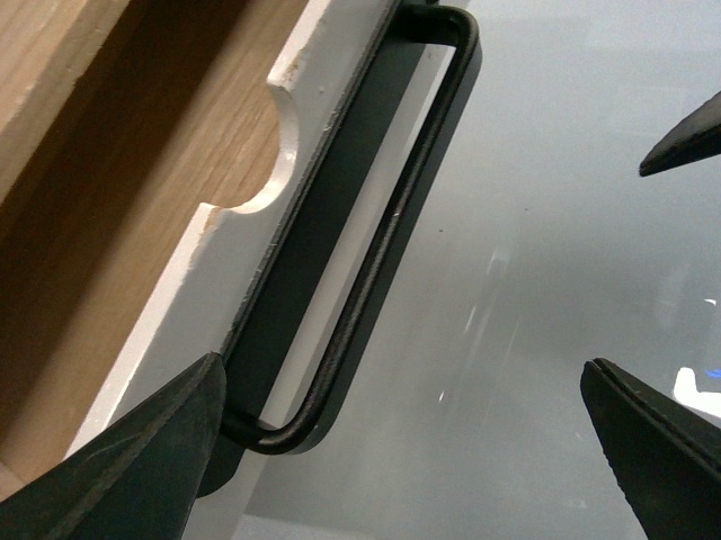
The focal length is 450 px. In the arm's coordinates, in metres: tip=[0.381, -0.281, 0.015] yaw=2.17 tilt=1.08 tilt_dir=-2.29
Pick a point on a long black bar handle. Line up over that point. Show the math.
Long black bar handle: at (439, 25)
Where the gripper would land: (508, 464)
Error right in the picture ≈ 0.017 m, ignoring height (the point only appears left of the landing spot because of the viewpoint)
Error up in the picture ≈ 0.126 m
Picture right, in the arm's axes = (cos(yaw), sin(yaw)) = (cos(2.17), sin(2.17)) = (-0.564, 0.826)
Picture up, in the arm's axes = (-sin(yaw), cos(yaw)) = (-0.826, -0.564)
Move = error right × picture right + error up × picture up = 0.017 × (-0.564, 0.826) + 0.126 × (-0.826, -0.564) = (-0.114, -0.057) m
Target = tip + move = (0.381, -0.281) + (-0.114, -0.057) = (0.267, -0.338) m
Length of the move = √((-0.114)² + (-0.057)²) = 0.127 m
Lined up before moving (within 0.02 m)? 0.127 ≥ 0.02, so no
